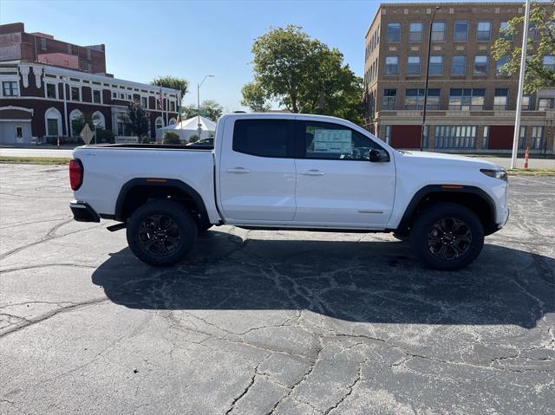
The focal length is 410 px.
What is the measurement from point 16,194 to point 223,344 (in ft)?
35.1

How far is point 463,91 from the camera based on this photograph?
151ft

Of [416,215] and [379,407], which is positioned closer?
[379,407]

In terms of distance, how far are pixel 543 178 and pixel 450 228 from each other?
14867 mm

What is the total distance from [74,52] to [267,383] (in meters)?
85.7

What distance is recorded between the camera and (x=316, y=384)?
9.80 feet

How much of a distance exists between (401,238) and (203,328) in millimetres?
3804

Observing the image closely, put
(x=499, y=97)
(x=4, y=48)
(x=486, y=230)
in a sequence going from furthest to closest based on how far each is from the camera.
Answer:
(x=4, y=48)
(x=499, y=97)
(x=486, y=230)

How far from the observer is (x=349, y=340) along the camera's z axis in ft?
11.9

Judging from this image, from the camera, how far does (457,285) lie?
4.96m

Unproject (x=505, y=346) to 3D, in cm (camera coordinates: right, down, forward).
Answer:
(196, 120, 355)

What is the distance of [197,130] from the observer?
4597 cm

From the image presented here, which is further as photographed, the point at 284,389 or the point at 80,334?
the point at 80,334

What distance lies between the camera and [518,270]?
5539 mm

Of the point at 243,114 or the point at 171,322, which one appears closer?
the point at 171,322

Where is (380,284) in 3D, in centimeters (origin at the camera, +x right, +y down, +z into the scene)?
(124, 93, 497)

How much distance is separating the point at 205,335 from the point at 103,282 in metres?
1.95

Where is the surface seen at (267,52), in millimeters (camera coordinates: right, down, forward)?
(-1096, -17060, 45281)

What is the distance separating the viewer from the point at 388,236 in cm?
756

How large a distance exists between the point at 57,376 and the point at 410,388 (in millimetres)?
2585

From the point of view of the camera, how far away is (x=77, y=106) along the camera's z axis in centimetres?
5397

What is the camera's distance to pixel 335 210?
5.32 meters

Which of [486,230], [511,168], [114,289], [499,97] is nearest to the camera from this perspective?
[114,289]
